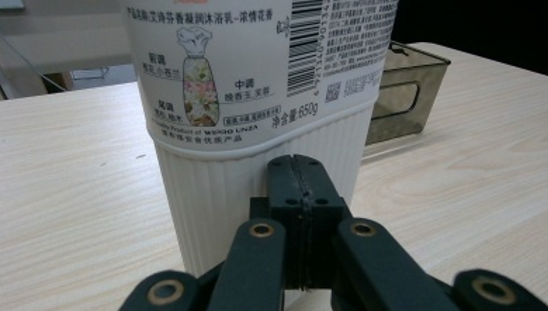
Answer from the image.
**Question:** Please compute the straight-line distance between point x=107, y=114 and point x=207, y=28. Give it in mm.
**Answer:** 349 millimeters.

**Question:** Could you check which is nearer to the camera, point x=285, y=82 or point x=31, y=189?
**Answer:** Point x=285, y=82.

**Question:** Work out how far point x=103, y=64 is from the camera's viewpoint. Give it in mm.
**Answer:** 1471 millimeters.

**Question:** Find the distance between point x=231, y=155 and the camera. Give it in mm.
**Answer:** 87 millimeters.

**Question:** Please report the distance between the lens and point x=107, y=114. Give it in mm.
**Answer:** 376 millimeters.

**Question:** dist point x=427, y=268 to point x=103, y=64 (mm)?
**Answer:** 1660 millimeters.

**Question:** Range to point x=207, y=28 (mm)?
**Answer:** 84 millimeters.

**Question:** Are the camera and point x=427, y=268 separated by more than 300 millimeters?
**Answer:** No.

